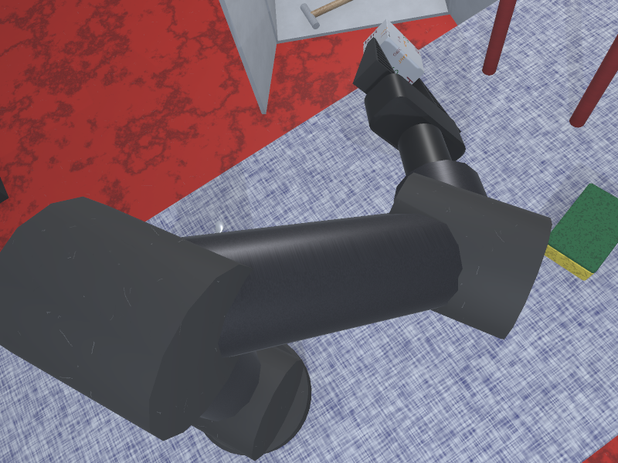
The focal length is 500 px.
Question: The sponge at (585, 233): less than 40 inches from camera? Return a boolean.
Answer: True

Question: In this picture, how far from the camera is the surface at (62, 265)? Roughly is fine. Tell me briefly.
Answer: It's about 10 inches away.

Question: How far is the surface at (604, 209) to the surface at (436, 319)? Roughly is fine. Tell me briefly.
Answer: ~9 inches

